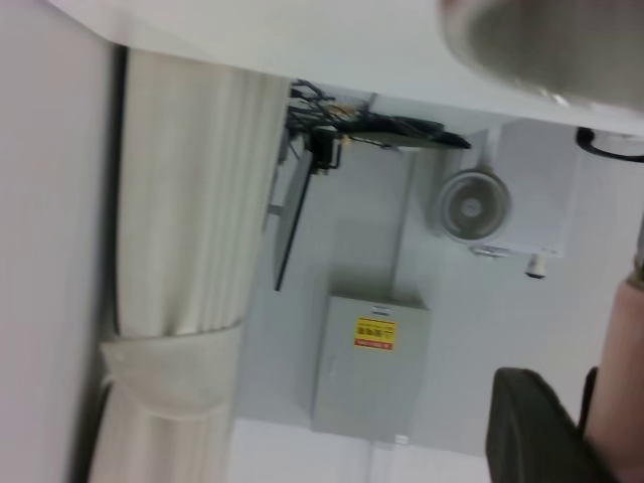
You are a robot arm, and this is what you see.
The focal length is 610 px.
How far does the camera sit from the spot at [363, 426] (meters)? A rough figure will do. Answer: Approx. 3.0m
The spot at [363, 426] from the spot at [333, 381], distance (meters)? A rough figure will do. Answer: Approx. 0.3m
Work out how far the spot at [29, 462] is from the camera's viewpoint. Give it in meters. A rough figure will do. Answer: Approx. 0.6m
